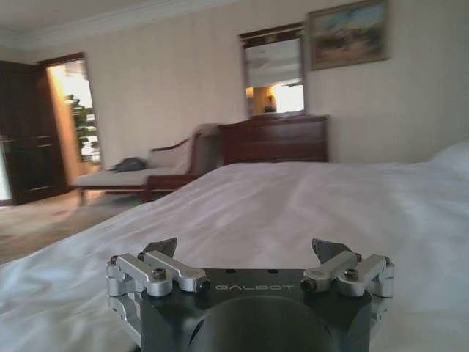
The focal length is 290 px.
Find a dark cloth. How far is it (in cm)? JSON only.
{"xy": [130, 164], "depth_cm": 378.8}
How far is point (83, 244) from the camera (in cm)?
58.1
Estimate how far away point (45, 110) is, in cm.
437.0
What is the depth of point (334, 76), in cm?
314.2
